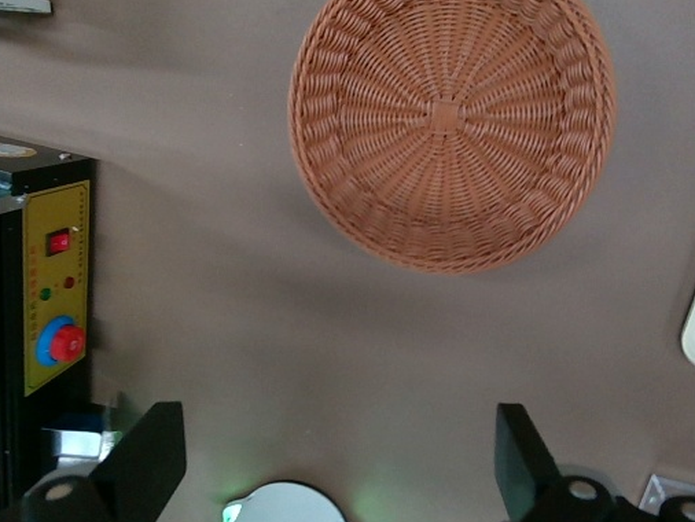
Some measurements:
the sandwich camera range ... Not in the image.
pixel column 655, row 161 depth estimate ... 487 mm.
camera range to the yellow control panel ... 607 mm.
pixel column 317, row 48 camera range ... 484 mm.
